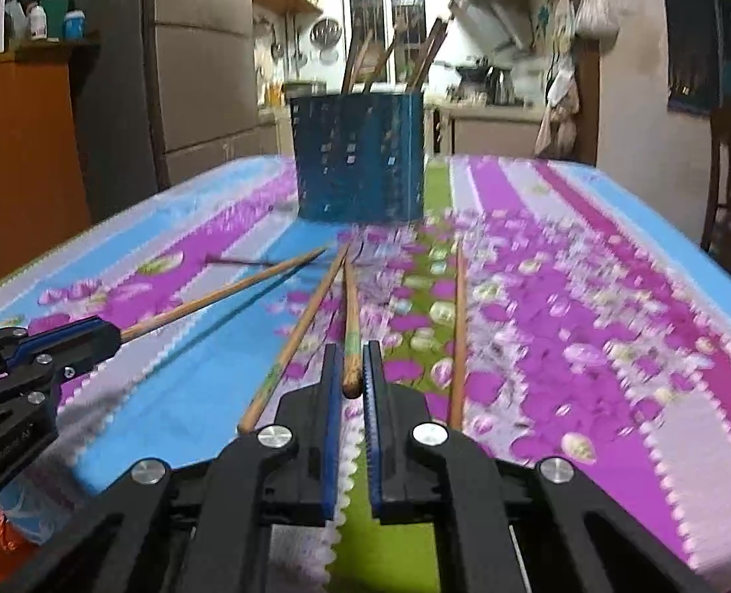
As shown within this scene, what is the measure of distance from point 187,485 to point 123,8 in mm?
1188

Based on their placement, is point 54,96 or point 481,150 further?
point 481,150

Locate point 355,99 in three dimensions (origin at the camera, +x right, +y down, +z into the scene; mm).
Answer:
(-9, -192, 366)

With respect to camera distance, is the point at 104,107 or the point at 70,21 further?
the point at 104,107

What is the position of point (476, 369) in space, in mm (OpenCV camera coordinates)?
(62, 41, 220)

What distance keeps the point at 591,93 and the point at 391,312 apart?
1.53 m

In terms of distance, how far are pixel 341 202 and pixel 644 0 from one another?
5.497ft

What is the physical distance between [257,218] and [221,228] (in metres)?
0.05

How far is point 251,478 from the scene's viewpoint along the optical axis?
0.07 metres

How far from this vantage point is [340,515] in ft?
0.47

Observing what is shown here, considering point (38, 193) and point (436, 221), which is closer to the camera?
point (436, 221)

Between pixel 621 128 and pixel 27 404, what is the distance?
1.79m

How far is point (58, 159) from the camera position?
0.78m

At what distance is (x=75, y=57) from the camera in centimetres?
78.1

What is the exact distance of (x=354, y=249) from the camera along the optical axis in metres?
0.38

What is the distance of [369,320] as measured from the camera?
270 mm

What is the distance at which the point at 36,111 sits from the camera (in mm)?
670

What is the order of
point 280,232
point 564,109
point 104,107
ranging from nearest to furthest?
1. point 280,232
2. point 104,107
3. point 564,109

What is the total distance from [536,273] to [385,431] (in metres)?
0.27

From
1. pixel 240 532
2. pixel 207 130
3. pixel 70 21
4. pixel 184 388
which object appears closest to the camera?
pixel 240 532

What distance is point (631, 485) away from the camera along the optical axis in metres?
0.14

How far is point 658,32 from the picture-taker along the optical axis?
1.06 metres

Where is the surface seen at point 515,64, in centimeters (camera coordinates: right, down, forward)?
(100.2, -149.8, 222.5)
